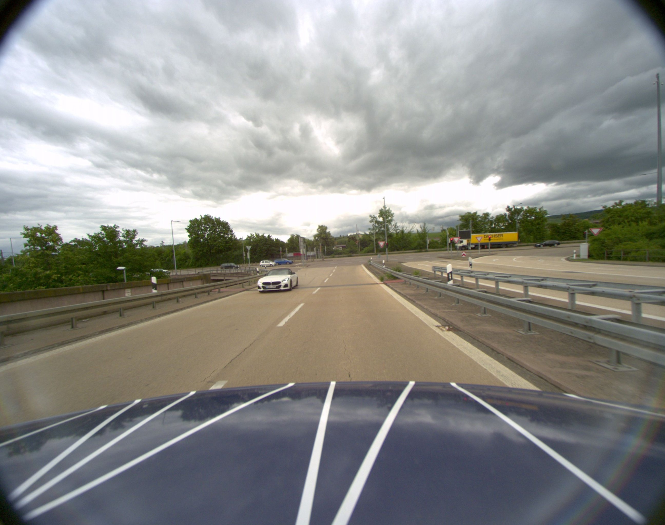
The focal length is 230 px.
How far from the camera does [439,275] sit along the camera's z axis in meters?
15.6

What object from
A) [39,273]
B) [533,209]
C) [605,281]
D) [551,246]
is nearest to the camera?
[605,281]

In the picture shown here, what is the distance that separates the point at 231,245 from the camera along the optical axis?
71.6m

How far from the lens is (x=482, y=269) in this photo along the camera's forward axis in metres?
19.2

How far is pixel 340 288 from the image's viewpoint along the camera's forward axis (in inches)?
566

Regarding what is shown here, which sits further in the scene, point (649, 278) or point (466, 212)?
point (466, 212)

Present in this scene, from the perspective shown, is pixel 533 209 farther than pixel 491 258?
Yes

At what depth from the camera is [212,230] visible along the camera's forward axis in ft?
231

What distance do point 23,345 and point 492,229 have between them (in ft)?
261

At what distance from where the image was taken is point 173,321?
7.45 meters

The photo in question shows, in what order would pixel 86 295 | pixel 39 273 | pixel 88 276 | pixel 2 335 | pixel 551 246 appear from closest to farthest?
1. pixel 2 335
2. pixel 86 295
3. pixel 39 273
4. pixel 88 276
5. pixel 551 246

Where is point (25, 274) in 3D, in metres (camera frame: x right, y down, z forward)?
(-29.62, 0.94, 22.40)

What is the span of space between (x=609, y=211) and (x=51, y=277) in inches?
2674

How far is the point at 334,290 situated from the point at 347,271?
49.6 ft

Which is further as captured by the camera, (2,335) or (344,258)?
(344,258)

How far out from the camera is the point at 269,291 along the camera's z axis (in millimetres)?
12602

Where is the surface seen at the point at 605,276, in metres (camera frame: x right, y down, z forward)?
(13.70, 0.59, 11.75)

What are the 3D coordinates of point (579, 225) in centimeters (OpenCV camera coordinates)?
(7814, -1272, 7428)

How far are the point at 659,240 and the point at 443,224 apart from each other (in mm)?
35551

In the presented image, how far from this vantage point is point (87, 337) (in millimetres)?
5726

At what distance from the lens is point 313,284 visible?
17445 mm

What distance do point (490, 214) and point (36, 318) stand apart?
7805cm

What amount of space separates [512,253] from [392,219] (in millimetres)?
31567
